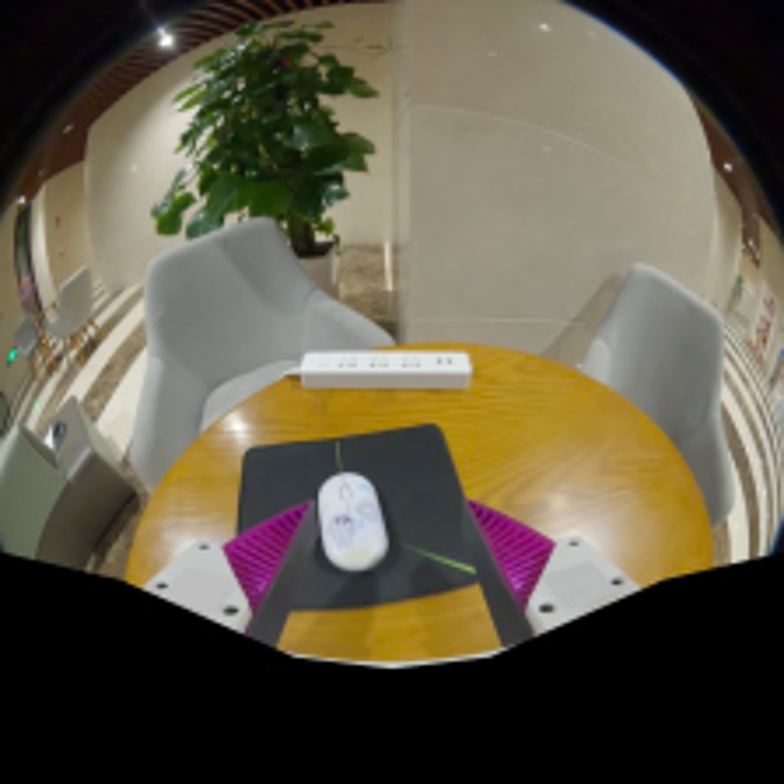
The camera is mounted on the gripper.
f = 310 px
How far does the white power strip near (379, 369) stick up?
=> 3.0 cm.
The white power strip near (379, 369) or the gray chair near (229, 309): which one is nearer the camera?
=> The white power strip.
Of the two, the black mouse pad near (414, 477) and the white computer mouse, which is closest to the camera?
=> The white computer mouse.
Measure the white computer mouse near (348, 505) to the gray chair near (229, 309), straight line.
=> 81.0 cm.
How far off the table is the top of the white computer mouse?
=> 2.9 cm.
